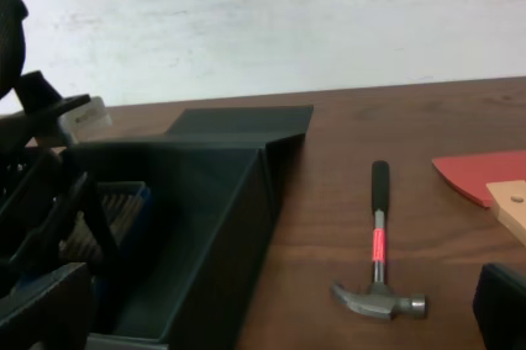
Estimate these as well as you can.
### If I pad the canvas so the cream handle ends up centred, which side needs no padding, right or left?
Left

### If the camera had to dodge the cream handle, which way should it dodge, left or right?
Left

